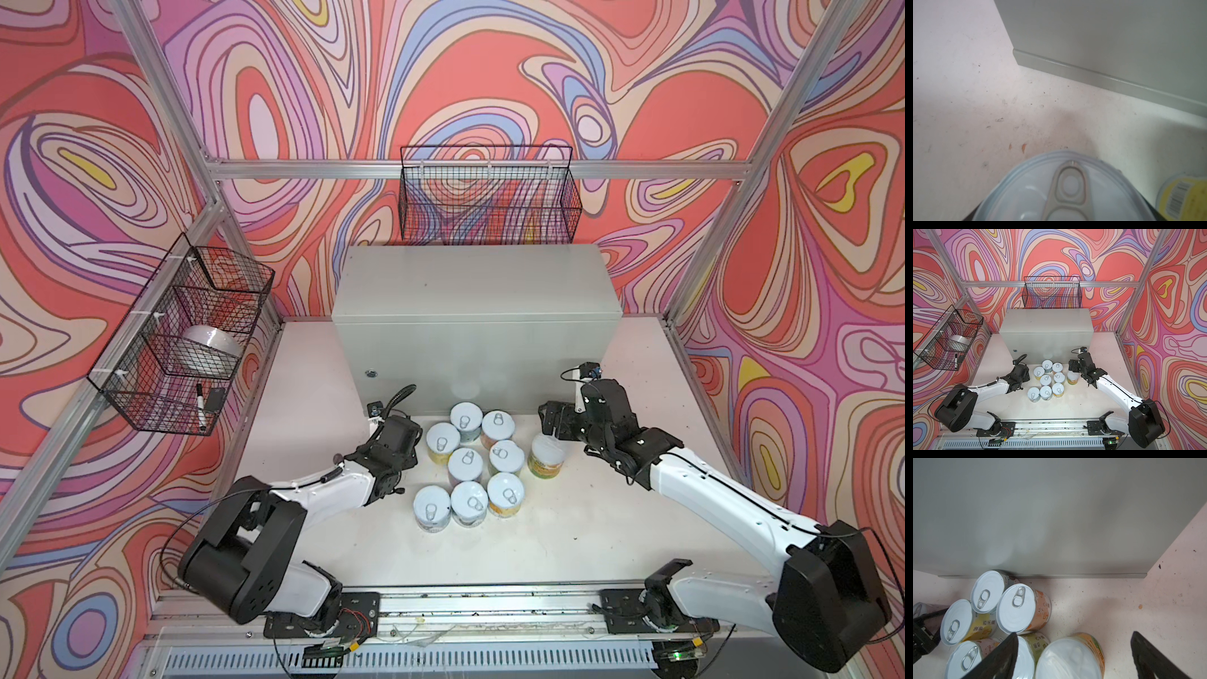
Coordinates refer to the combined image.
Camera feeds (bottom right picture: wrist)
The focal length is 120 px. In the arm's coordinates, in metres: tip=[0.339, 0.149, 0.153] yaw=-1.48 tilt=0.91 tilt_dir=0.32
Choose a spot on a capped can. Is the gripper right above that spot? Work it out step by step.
Capped can: at (1069, 660)
Where the gripper would land: (1094, 630)
Offset right in the picture ≈ -0.018 m
Offset up in the picture ≈ -0.025 m
Picture right, in the arm's axes = (cos(yaw), sin(yaw)) = (cos(-1.48), sin(-1.48)) = (0.091, -0.996)
Picture up, in the arm's axes = (-sin(yaw), cos(yaw)) = (0.996, 0.091)
Move = offset right · picture right + offset up · picture up = -0.018 · (0.091, -0.996) + (-0.025) · (0.996, 0.091) = (-0.027, 0.016) m
Target = tip + move = (0.339, 0.149) + (-0.027, 0.016) = (0.312, 0.165) m
Distance to move = √((-0.027)² + 0.016²) = 0.031 m
Lined up (within 0.02 m)? 0.031 ≥ 0.02, so no
